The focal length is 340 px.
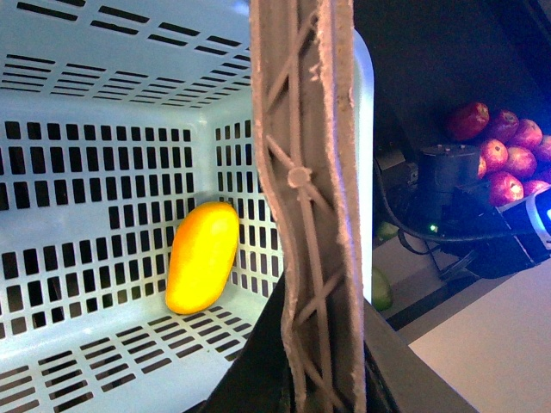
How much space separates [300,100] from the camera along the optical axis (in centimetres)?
7.0

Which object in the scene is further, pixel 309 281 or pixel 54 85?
pixel 54 85

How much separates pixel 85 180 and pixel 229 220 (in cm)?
12.9

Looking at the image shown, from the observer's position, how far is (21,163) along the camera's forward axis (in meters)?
0.264

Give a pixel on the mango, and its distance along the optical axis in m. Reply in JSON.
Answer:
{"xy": [202, 257], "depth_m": 0.320}

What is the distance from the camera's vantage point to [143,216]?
32.7 cm

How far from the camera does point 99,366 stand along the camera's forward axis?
0.275 m

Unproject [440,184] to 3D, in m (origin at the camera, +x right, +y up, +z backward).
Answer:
(0.196, 0.032, -0.405)

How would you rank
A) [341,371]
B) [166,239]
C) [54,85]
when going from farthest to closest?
1. [166,239]
2. [54,85]
3. [341,371]

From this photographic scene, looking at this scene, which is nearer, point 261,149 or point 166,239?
point 261,149

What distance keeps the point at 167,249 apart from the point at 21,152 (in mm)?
145

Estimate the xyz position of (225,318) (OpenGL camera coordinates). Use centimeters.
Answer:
(-4.7, -10.2, -32.5)

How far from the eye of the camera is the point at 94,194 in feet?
0.986

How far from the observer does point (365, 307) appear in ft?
0.271

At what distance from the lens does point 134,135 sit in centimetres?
31.8

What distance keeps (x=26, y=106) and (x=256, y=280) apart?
0.241 meters

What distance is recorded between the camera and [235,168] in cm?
33.2

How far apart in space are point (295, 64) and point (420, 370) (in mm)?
65
